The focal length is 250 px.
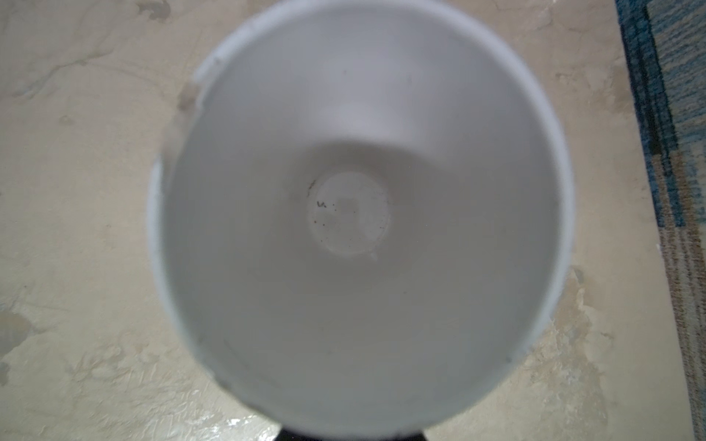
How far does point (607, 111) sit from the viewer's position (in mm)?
204

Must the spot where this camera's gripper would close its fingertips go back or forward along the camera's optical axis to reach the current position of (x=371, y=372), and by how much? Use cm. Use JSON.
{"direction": "back", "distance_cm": 2.6}

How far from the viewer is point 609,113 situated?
20.4cm

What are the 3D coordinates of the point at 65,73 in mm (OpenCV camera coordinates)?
(-193, -92, 169)

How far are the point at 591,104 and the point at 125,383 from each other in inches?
15.33

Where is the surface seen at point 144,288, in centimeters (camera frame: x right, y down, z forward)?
(-13.3, 4.3, 16.1)

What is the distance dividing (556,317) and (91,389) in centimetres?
31.6

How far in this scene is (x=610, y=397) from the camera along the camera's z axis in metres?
0.182

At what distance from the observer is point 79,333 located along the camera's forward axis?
6.13 inches

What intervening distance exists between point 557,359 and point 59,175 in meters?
0.364

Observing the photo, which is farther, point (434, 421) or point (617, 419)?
point (617, 419)

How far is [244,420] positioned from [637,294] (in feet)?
0.980

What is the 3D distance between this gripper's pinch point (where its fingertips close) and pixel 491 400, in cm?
14.6

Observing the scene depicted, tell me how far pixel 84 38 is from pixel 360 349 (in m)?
0.261

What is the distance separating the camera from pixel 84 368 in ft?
0.506

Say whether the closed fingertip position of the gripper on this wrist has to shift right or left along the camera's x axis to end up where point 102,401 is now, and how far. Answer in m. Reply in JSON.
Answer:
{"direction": "left", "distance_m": 0.151}

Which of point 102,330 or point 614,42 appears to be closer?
point 102,330

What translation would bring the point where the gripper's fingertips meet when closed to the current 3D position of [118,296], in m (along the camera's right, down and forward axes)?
(-0.147, -0.003, 0.065)

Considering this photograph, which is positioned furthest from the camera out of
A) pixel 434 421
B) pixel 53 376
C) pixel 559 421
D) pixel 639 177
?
pixel 639 177

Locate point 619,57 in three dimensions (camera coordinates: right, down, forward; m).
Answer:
(0.228, -0.126, 0.210)

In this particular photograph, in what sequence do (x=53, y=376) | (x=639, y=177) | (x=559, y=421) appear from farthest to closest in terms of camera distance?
1. (x=639, y=177)
2. (x=559, y=421)
3. (x=53, y=376)

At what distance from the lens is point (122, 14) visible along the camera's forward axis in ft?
0.578

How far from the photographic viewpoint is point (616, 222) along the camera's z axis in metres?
0.196

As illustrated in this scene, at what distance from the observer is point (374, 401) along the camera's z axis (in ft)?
0.199

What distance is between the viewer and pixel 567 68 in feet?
0.671

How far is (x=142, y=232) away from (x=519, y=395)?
280mm

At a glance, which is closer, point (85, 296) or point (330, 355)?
point (330, 355)
